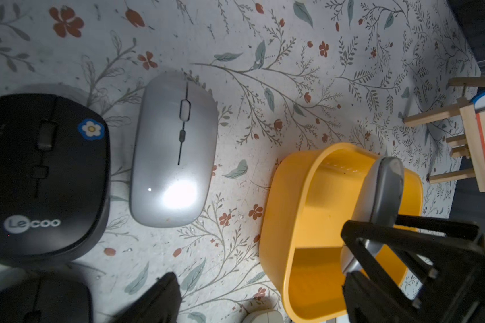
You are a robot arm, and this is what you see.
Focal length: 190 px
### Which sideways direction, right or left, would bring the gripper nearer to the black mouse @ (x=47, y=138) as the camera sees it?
left

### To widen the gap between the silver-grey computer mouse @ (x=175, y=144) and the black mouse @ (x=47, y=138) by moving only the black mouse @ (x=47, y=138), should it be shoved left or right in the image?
left

